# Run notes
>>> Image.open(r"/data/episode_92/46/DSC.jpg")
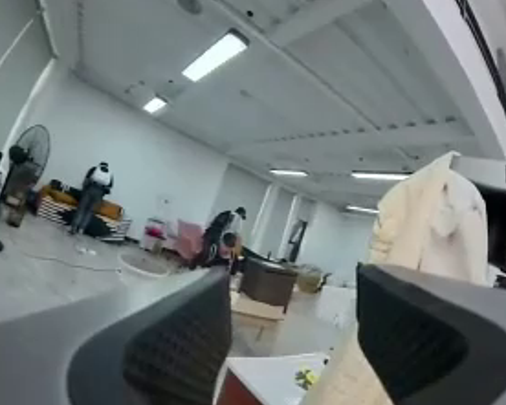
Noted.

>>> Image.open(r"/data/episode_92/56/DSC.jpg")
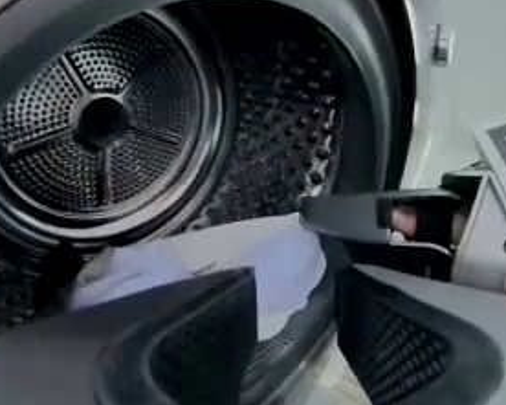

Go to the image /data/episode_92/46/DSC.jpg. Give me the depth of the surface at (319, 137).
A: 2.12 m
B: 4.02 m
B: 4.02 m
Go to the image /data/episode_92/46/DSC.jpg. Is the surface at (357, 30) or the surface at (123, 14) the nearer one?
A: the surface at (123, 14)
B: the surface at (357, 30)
B: the surface at (357, 30)
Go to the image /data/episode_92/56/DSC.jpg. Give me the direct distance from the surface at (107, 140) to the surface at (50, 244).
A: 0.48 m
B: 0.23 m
B: 0.23 m
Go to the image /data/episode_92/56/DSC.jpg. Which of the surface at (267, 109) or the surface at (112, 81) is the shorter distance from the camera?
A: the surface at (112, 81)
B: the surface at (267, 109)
A: the surface at (112, 81)
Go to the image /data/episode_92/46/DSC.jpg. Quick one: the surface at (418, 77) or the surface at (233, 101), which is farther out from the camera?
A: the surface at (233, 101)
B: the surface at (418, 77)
A: the surface at (233, 101)
